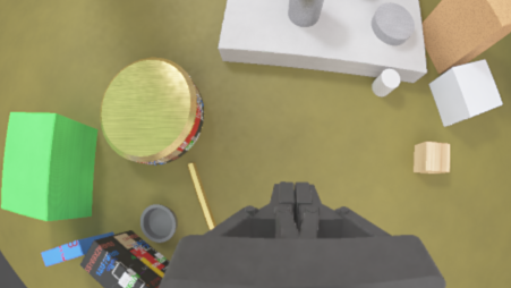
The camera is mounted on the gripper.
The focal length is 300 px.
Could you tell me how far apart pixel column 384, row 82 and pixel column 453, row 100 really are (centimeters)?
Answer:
6.7 centimeters.
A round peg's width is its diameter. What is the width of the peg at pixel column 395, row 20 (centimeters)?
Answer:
3.7 centimeters.
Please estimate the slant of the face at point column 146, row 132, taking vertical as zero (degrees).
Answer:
90 deg.
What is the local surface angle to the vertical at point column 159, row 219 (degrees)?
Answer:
90 deg.
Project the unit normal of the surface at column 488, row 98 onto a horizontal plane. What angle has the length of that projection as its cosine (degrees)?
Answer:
90 deg.
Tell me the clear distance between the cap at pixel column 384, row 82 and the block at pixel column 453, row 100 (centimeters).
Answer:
4.4 centimeters.
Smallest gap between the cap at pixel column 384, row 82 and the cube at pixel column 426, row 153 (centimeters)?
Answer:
5.2 centimeters.
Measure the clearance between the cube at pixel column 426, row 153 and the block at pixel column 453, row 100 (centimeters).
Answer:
2.3 centimeters.
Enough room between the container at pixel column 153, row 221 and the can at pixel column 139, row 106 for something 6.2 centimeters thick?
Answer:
No.
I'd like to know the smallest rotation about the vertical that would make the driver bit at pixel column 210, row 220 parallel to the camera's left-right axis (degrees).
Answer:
71 deg.
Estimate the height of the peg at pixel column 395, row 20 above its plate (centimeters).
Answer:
1.3 centimeters.
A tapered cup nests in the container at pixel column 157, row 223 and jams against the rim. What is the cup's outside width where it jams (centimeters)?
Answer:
2.6 centimeters.
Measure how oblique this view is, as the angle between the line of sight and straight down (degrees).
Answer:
8 deg.
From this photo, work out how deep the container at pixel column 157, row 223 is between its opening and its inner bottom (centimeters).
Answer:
0.9 centimeters.
